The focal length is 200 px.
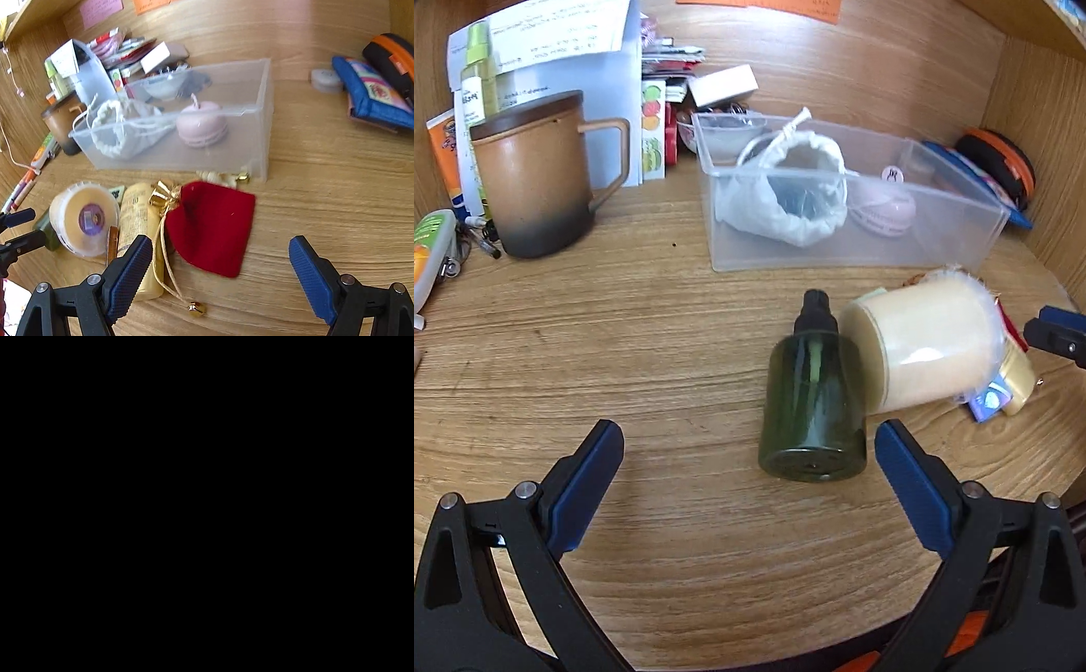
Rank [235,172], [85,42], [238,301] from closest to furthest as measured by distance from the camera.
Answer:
[238,301] → [235,172] → [85,42]

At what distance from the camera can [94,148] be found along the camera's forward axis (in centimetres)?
24.2

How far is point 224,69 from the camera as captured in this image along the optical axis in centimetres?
27.1

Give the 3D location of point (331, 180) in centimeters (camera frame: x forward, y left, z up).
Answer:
(16.8, -12.0, -1.0)

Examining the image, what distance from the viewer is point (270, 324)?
3.76 inches

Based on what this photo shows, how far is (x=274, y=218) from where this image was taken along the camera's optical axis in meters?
0.157

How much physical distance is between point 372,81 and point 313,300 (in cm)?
27.1

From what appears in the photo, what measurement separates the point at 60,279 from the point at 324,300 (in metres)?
0.241

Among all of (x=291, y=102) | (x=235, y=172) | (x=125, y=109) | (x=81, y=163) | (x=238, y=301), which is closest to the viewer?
(x=238, y=301)

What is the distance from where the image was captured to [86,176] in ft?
0.915

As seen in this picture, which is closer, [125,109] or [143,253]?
[143,253]

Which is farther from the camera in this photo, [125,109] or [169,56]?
[169,56]

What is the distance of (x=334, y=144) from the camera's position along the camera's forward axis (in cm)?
20.3

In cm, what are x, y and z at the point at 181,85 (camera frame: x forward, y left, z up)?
(30.8, 4.2, 13.7)

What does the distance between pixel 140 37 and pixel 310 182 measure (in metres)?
0.456

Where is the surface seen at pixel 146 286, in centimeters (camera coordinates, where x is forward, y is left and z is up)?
(11.9, 4.4, -8.2)

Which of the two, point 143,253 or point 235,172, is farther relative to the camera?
point 235,172

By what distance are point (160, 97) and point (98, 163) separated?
15.7 cm

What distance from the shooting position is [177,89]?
31.7cm

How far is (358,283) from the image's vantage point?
5.4 cm

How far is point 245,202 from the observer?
6.72 inches

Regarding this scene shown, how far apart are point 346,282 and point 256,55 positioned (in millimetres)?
407

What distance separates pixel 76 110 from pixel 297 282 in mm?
419
